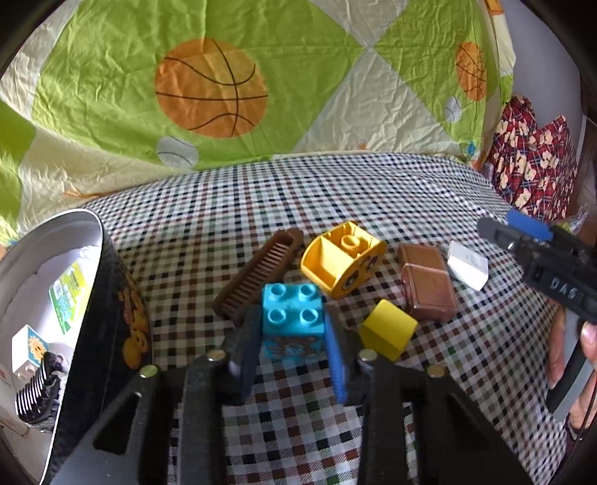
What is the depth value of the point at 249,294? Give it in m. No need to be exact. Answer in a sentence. The point at 249,294 lies at roughly 0.15 m from the camera.
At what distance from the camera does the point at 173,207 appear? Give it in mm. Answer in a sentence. The camera sees the point at 173,207 at a depth of 254 mm.
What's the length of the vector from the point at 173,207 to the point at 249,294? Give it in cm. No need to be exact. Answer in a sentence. The straight-line distance between the point at 173,207 and the point at 249,294 is 18 cm.
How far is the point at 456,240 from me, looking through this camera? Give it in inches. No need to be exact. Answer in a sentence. The point at 456,240 lies at roughly 9 in from the camera.
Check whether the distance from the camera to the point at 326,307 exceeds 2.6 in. yes
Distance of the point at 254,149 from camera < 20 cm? no
